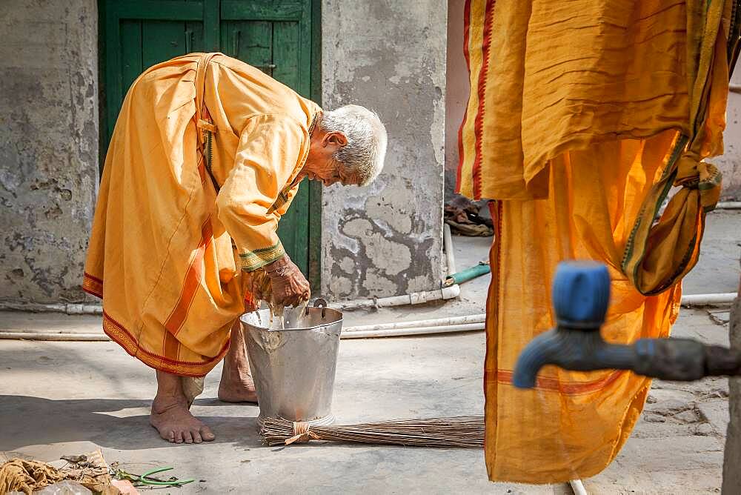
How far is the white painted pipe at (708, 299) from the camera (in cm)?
544.5
